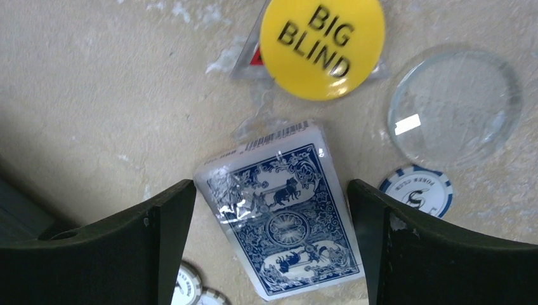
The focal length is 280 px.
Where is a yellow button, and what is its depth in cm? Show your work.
Location: (321, 36)
Opposite edges: (261, 50), (381, 50)
Apparent size = 381 - 261 = 120 px
Physical size ≈ 4.9 cm
Distance from the camera = focal length × physical size / apparent size = 280 × 4.9 / 120 = 11.4 cm
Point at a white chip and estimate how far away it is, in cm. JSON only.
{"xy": [187, 290], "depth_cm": 18.0}
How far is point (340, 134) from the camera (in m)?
0.142
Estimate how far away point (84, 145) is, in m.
0.152
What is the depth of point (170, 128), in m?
0.146
